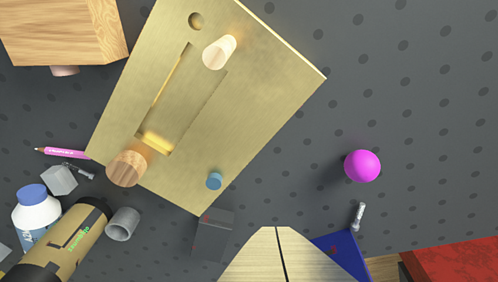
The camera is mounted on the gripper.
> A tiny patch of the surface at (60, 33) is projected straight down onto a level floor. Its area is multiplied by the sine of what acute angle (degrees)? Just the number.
90
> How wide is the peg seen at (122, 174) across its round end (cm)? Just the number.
3.3
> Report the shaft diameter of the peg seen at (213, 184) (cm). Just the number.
1.7
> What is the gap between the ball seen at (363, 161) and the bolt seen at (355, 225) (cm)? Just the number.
5.7
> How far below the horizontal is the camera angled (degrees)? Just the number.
61
